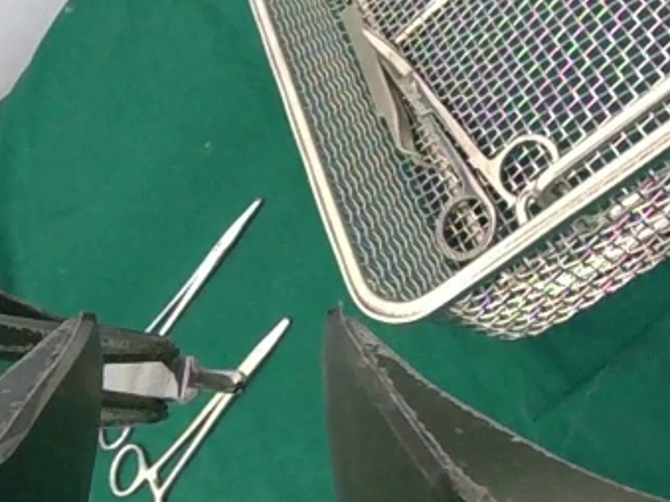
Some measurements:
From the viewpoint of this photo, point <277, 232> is 41.7 cm away.
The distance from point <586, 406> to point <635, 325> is 3.0 cm.
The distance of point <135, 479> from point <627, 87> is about 29.3 cm.
